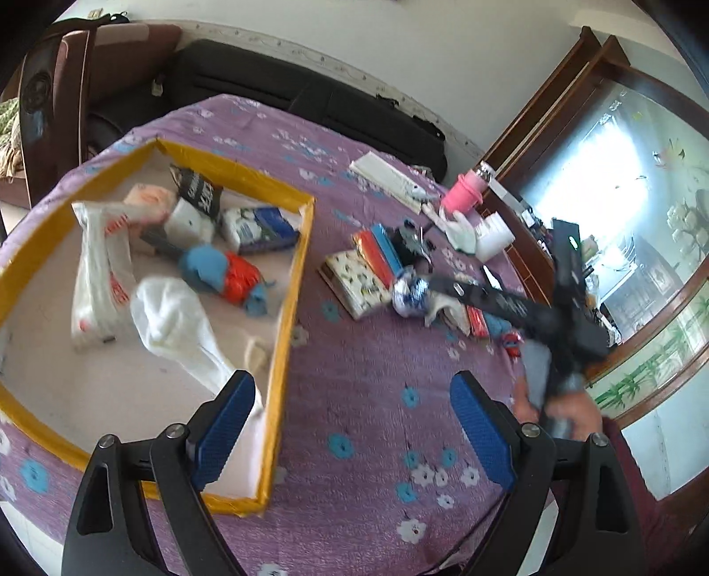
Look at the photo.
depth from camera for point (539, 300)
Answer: 1.01 metres.
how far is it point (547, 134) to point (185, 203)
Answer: They're about 1.86 metres apart.
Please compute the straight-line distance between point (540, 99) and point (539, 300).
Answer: Somewhere around 1.38 metres.
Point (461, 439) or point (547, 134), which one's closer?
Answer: Point (461, 439) is in front.
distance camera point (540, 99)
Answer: Maybe 1.11 metres.
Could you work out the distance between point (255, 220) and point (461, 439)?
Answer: 0.31 metres
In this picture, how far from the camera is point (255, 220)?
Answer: Roughly 0.25 metres from the viewpoint.
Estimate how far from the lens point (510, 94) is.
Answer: 1.31 metres, roughly.
